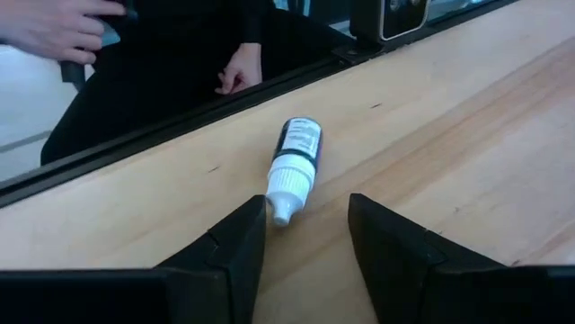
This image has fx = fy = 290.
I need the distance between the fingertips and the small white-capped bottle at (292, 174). I'd put it at 0.017 m.
